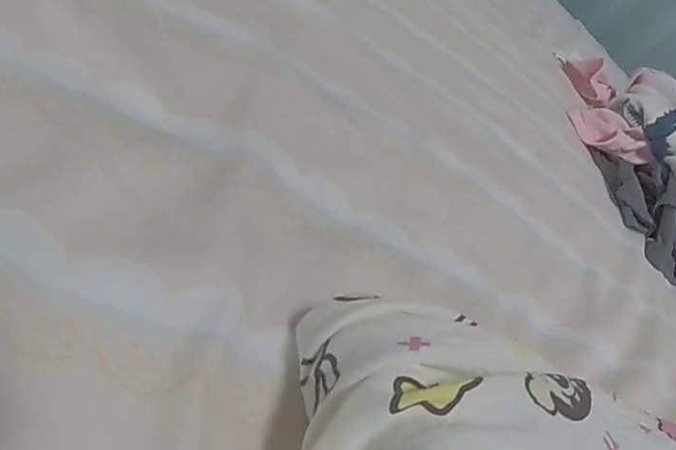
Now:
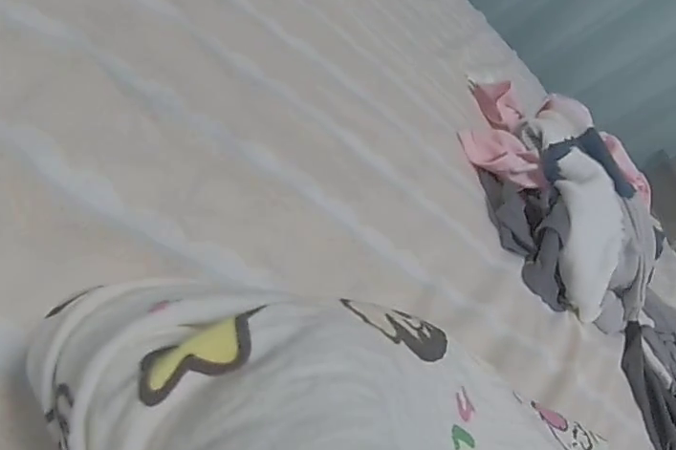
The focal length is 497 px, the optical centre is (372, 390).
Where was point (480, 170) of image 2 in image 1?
[592, 150]
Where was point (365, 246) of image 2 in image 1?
[537, 237]
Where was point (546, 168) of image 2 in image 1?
[653, 144]
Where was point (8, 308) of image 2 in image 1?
[291, 319]
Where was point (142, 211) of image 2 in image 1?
[372, 216]
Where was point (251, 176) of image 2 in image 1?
[441, 175]
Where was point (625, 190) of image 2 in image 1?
out of view
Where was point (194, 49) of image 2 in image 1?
[357, 49]
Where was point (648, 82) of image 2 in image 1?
out of view
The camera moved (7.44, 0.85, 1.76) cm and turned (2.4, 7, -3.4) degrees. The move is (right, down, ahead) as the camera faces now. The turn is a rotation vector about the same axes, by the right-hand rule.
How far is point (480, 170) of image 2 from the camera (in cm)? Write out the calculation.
Match in image 1: (592, 150)
Lens distortion: too large to triangulate
Depth by eye ≈ 47.8 cm
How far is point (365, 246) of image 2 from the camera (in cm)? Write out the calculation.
Match in image 1: (537, 237)
Lens distortion: too large to triangulate
Depth by eye ≈ 28.9 cm
